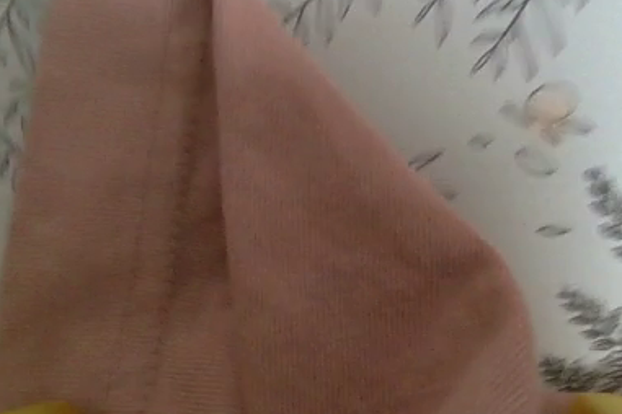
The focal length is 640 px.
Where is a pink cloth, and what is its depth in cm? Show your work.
Position in the image: (291, 347)
Endpoints: (5, 261), (500, 261)
Span in pixels = 500 - 5 = 495 px
Physical span ≈ 7.5 cm
Distance from the camera = focal length * physical span / span in pixels = 640 * 7.5 / 495 = 9.7 cm
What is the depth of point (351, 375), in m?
0.089
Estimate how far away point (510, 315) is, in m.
0.089
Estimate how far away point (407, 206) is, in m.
0.092
